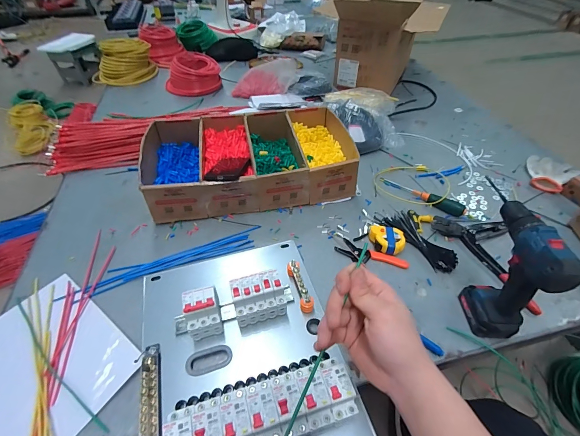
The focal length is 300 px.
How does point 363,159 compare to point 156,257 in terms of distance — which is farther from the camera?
point 363,159

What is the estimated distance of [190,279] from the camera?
24.08 inches

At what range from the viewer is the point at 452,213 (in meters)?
0.769

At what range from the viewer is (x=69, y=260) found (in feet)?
2.147

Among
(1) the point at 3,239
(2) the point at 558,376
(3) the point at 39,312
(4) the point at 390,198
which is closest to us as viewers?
(3) the point at 39,312

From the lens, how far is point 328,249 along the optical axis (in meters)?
0.683

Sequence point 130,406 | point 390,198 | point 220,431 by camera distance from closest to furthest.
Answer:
point 220,431, point 130,406, point 390,198

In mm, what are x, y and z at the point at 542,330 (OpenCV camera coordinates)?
(469, 208, 551)

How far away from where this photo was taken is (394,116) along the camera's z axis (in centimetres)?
117.0

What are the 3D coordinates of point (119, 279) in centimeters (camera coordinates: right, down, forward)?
(-35.8, 13.0, 62.5)

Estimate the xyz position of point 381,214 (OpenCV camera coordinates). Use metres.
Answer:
(0.224, -0.008, 0.726)

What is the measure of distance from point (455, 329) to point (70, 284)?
0.762 m

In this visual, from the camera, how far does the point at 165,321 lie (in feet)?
1.794

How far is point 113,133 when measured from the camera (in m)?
0.991

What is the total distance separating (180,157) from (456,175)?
0.831 metres

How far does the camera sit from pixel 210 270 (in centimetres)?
63.0

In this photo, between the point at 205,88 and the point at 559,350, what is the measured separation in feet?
5.608

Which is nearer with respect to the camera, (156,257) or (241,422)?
(241,422)

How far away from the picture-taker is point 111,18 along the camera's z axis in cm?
200.8

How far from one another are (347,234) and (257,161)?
324mm

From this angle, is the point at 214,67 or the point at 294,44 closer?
the point at 214,67

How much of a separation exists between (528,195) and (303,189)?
653mm

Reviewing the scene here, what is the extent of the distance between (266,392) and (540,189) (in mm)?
934
